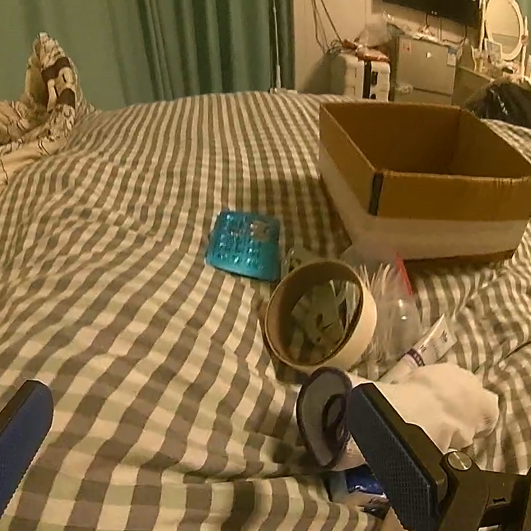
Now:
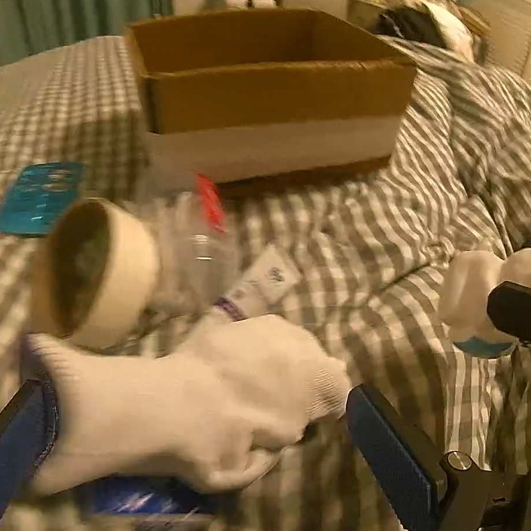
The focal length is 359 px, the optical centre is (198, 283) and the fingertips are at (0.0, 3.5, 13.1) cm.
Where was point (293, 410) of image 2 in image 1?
[471, 422]
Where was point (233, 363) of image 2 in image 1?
[441, 390]
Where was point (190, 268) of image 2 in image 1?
[384, 324]
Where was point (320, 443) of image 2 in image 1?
[473, 450]
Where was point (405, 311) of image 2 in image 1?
[523, 371]
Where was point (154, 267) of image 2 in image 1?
[374, 321]
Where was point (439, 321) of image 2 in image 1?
out of view
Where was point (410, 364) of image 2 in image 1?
[527, 406]
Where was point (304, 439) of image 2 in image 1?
[470, 445]
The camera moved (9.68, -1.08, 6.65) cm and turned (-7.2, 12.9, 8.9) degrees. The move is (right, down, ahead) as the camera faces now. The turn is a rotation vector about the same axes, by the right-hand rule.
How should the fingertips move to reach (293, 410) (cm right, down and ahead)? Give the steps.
Same point in image 1: (471, 422)
Lens distortion: too large to triangulate
Depth by eye ~ 13.0 cm
Right of the camera ~ 3.7 cm
Down from the camera ~ 4.9 cm
Offset = (right, down, depth) - fingertips = (3.7, 4.9, 13.0) - (0.0, 3.5, 13.1) = (3.7, 1.4, -0.1) cm
Between the fingers? maybe
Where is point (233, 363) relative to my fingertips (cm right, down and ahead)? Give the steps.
Same point in image 1: (441, 390)
Lens distortion: too large to triangulate
Depth by eye ~ 13.1 cm
Right of the camera = (x - centre x) * depth / focal length = (233 - 198) * 13.1 / 359 = 1.3 cm
Down from the camera = (y - centre y) * depth / focal length = (363 - 283) * 13.1 / 359 = 2.9 cm
Offset = (right, down, depth) - fingertips = (1.3, 2.9, 13.1) - (0.0, 3.5, 13.1) = (1.3, -0.6, 0.0) cm
Between the fingers? yes
